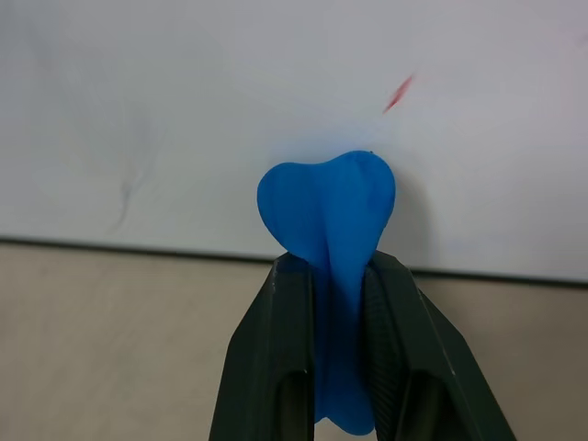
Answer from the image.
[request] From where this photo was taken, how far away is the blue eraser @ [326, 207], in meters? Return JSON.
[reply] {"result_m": 0.090}
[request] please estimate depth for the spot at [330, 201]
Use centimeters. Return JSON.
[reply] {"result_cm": 9.0}
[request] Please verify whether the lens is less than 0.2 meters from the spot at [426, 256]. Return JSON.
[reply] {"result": true}
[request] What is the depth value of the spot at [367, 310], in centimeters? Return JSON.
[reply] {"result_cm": 8.0}
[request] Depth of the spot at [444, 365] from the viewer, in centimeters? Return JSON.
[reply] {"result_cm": 6.0}
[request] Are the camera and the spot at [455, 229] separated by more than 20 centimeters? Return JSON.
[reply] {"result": false}
